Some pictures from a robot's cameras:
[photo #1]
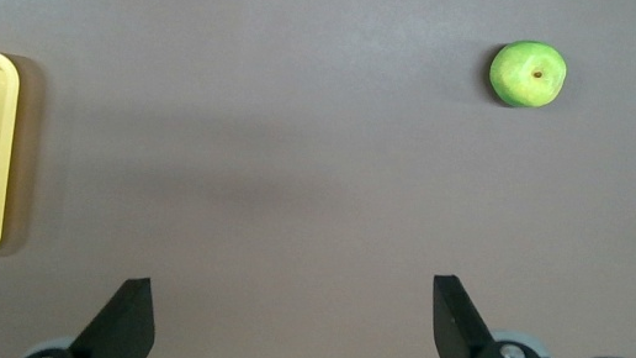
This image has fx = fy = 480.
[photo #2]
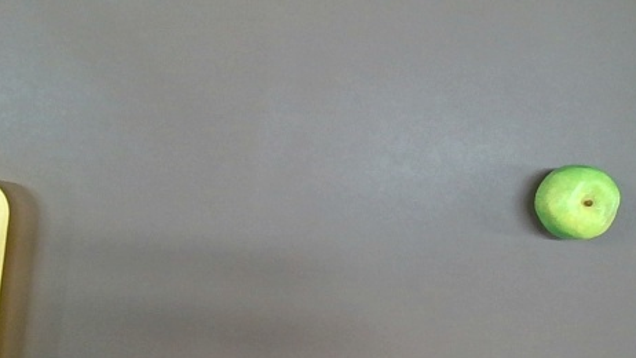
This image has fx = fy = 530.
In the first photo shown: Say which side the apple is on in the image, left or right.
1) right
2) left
1
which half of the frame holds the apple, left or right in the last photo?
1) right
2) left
1
